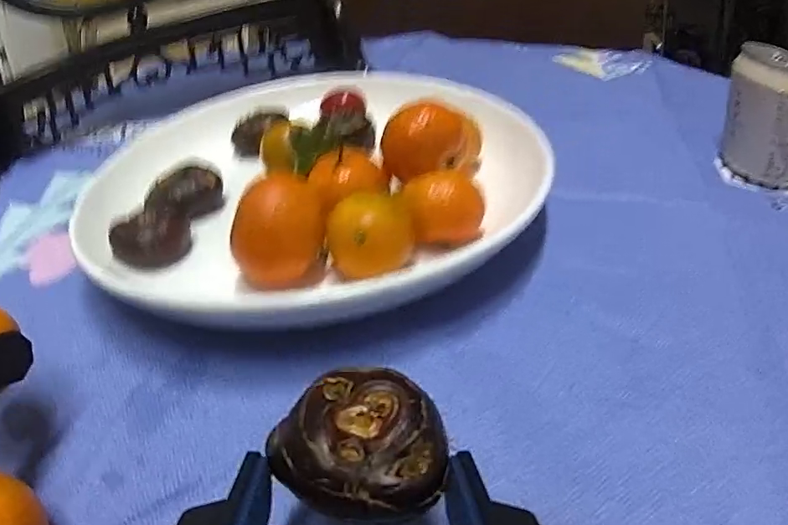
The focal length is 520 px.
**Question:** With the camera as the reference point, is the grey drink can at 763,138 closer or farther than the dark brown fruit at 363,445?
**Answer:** farther

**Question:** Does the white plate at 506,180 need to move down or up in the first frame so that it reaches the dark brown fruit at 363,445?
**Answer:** down

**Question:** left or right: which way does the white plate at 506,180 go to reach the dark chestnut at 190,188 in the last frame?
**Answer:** left

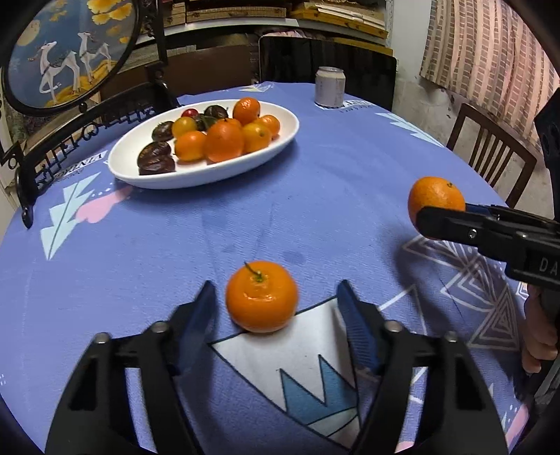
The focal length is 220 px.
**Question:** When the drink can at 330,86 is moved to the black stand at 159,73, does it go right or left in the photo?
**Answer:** left

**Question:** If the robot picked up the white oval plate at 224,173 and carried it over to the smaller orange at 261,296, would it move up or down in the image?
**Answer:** down

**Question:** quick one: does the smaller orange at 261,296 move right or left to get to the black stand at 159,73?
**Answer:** left

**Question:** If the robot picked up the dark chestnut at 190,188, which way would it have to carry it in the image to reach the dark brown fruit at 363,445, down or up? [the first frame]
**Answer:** down

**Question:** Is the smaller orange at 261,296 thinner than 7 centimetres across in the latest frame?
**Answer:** yes

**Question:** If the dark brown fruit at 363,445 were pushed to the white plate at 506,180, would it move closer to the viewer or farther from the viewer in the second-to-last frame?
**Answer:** farther

